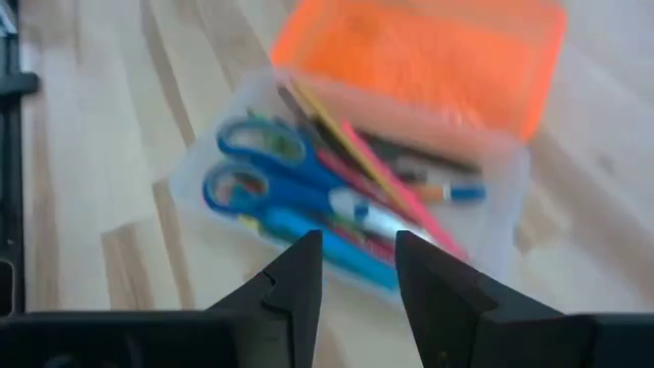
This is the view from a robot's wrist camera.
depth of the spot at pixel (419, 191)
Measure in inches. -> 9.6 in
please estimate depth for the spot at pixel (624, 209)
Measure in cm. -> 23.2 cm
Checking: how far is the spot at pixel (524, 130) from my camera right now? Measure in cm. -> 26.8 cm
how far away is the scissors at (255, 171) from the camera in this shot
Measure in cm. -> 21.8 cm
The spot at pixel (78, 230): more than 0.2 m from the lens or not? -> Yes
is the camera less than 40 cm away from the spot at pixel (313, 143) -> Yes
